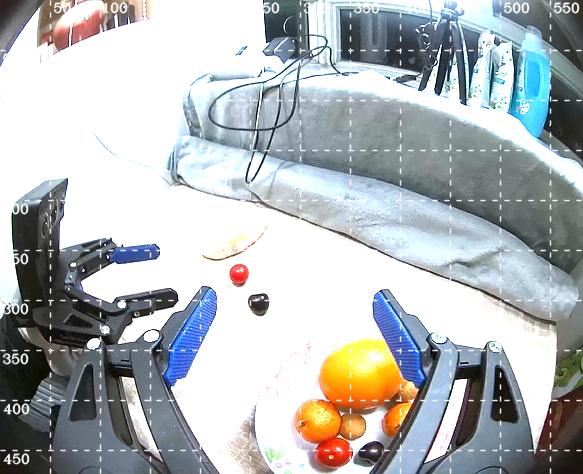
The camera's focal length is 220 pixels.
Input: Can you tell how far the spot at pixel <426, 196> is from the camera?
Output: about 26.3 cm
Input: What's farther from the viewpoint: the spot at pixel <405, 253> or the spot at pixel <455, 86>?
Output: the spot at pixel <455, 86>
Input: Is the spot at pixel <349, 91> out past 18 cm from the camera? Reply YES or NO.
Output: YES
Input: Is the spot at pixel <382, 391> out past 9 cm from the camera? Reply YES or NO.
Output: YES
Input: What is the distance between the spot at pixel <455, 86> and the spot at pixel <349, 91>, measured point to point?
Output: about 42.9 cm
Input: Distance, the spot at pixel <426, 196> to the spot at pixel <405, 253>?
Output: about 8.2 cm
